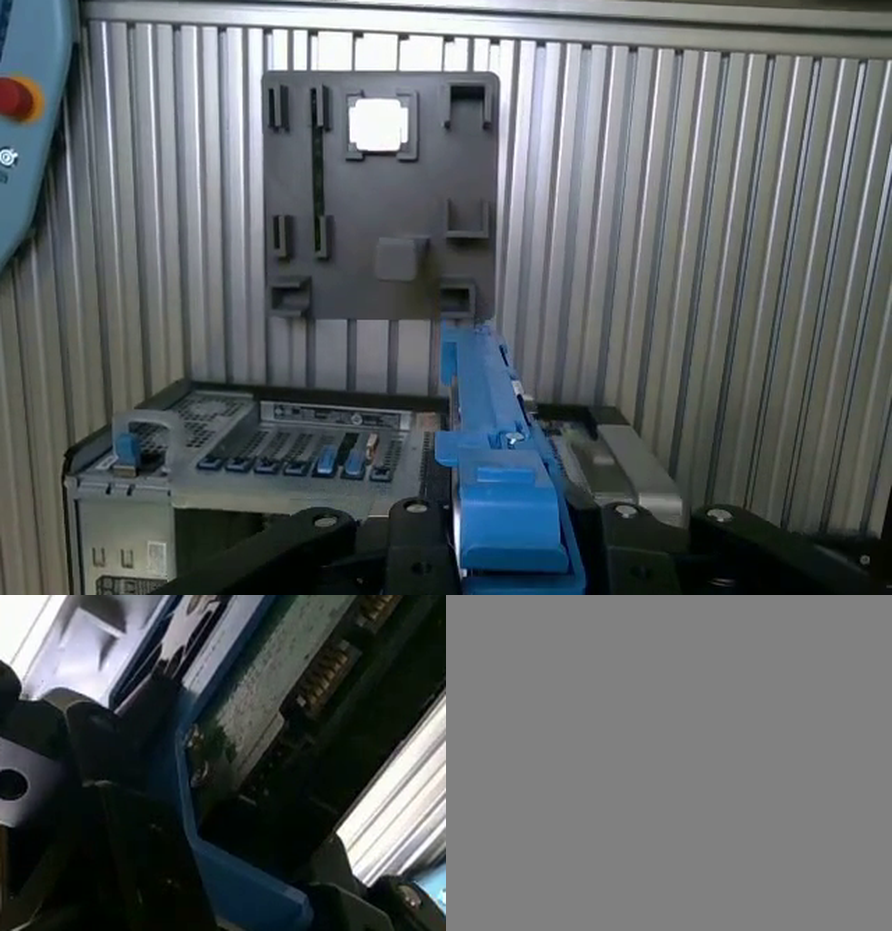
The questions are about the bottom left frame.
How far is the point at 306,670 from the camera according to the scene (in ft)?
0.376

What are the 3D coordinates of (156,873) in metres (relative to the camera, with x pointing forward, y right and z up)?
(0.086, -0.009, -0.014)

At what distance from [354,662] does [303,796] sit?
0.081 ft

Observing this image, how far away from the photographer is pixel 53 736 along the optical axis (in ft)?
0.381

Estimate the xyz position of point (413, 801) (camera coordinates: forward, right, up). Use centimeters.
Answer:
(59.5, 16.6, -3.4)

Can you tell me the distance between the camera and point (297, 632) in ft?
0.400

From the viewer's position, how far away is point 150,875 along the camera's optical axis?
85 millimetres

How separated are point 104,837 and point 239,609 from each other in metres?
0.071

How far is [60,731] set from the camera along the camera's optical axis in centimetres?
11.7

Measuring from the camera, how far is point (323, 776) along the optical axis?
11.7cm

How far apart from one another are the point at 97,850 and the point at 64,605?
0.414 m

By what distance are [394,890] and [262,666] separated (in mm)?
49

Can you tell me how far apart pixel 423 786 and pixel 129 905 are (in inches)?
21.43

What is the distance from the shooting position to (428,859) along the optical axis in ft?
2.058

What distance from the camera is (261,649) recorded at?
13.0 centimetres

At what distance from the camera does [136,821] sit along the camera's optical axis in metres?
0.094

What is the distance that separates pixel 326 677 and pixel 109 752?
3.9 cm

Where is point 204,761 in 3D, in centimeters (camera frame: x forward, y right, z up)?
(12.9, -0.4, 0.0)
